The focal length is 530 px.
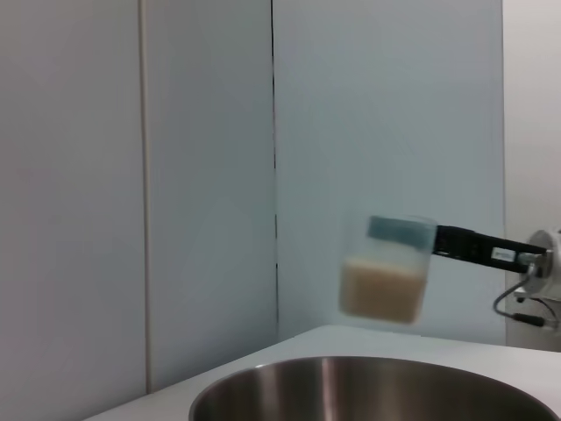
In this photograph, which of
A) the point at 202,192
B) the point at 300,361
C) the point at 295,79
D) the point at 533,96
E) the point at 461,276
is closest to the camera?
the point at 300,361

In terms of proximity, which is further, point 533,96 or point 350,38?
point 533,96

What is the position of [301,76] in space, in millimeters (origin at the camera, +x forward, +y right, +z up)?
(944, 48, 240)

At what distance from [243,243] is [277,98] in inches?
11.18

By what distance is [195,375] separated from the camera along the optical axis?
2.400 feet

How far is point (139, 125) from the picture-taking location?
62.5 centimetres

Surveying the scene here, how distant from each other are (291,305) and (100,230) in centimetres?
48.5

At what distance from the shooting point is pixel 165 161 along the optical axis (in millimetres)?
667

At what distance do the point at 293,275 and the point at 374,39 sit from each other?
430 millimetres

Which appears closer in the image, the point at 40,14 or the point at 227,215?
the point at 40,14

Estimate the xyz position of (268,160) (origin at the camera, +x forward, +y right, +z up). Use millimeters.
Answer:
(950, -10, 92)

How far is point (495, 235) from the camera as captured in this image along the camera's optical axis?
31.84 inches

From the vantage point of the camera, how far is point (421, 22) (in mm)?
847

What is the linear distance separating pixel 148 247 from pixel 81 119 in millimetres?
172

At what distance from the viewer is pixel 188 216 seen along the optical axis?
2.345ft

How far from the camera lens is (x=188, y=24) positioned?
71.5 centimetres

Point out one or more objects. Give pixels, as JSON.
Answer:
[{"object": "cup", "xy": [386, 270]}]

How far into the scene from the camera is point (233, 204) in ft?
2.726
